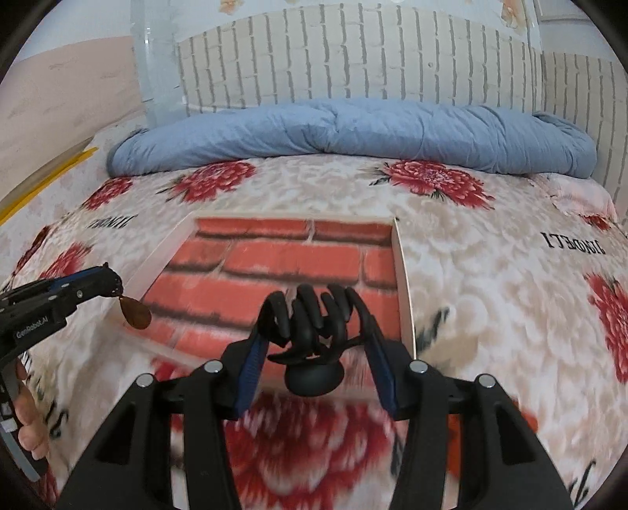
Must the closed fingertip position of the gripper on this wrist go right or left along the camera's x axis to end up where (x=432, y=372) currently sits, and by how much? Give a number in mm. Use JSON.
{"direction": "right", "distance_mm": 38}

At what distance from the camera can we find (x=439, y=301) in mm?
245

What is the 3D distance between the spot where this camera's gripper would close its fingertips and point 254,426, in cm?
11.8

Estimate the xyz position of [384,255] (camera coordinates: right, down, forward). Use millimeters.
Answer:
(90, -2, 305)

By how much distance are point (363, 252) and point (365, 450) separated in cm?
23.4

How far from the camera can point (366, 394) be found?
0.18 m

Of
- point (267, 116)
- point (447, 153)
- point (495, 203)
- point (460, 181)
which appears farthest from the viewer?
point (267, 116)

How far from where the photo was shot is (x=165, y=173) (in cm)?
71.9

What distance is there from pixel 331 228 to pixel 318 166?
11.57 inches

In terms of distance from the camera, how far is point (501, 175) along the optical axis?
1.769 feet

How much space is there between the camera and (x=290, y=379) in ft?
0.35

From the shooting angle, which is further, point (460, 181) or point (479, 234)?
point (460, 181)

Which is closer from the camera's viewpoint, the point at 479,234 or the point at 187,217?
the point at 479,234

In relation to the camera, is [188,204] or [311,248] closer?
[311,248]

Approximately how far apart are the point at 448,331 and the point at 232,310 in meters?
0.23

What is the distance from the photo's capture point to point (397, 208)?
389 millimetres

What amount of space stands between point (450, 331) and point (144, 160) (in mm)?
1040

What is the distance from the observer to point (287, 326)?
3.46 inches

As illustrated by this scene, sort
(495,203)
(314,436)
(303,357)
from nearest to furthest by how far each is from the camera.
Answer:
(303,357)
(314,436)
(495,203)

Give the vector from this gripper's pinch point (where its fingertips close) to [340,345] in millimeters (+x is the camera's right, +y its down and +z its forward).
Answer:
(9, -4, -43)

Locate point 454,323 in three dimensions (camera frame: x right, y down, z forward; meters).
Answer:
(0.148, 0.071, 0.219)

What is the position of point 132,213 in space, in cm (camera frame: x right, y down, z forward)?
(-47.3, -11.3, 48.8)

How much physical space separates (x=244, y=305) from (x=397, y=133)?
579 millimetres

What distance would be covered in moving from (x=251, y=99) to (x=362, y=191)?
2.815 ft

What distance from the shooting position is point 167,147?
0.68 m

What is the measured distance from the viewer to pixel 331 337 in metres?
0.09

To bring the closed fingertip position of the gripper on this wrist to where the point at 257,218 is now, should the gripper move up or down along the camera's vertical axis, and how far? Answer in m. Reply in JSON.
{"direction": "up", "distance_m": 0.095}
